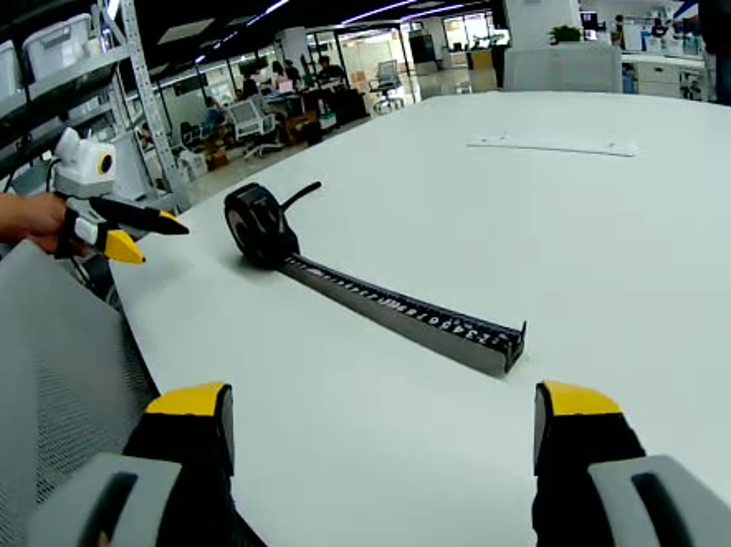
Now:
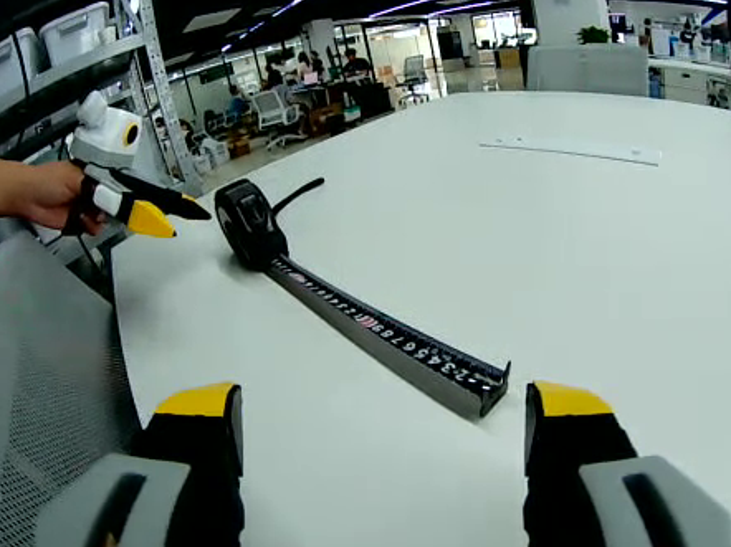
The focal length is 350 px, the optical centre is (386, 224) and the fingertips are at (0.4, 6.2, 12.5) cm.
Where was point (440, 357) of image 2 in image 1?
[463, 326]
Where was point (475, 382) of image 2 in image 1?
[497, 343]
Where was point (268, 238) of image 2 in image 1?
[281, 238]
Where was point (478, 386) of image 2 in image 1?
[500, 345]
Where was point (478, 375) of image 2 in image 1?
[500, 337]
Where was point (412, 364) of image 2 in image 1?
[438, 335]
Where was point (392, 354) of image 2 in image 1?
[417, 329]
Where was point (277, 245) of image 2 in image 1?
[289, 244]
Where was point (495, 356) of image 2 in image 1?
[509, 321]
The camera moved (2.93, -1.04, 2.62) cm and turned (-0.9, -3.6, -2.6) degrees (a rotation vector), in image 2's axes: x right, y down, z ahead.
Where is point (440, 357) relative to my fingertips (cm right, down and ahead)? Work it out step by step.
Match in image 1: (463, 326)
Lens distortion: small
Without the rotation = (463, 326) rotated by (0.9, 3.6, 2.6) degrees = (481, 326)
Disparity in x = 481 - 440 = 41 px
Pixels from centre = 481 - 386 = 95 px
Depth = (focal length · move right - pixels from centre · move ahead) / disparity = (350 · 2.93 - 95 · 2.62) / 41 = (1025.5 - 248.9) / 41 = 776.6 / 41 = 18.9 cm
Right of the camera ≈ 3.1 cm
Down from the camera ≈ 7.7 cm
From the fingertips = (right, down, depth) - fingertips = (3.1, 7.7, 18.9) - (0.4, 6.2, 12.5) = (2.7, 1.5, 6.4) cm
Between the fingers? no
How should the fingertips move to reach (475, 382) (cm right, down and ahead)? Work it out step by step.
Match in image 1: (497, 343)
Lens distortion: significant, but it mostly cancels in the depth
Without the rotation = (497, 343) rotated by (0.9, 3.6, 2.6) degrees = (516, 345)
Disparity in x = 516 - 475 = 41 px
Pixels from centre = 516 - 386 = 130 px
Depth = (focal length · move right - pixels from centre · move ahead) / disparity = (350 · 2.93 - 130 · 2.62) / 41 = (1025.5 - 340.6) / 41 = 684.9 / 41 = 16.7 cm
Right of the camera ≈ 4.7 cm
Down from the camera ≈ 8.3 cm
From the fingertips = (right, down, depth) - fingertips = (4.7, 8.3, 16.7) - (0.4, 6.2, 12.5) = (4.3, 2.1, 4.2) cm
Between the fingers? no
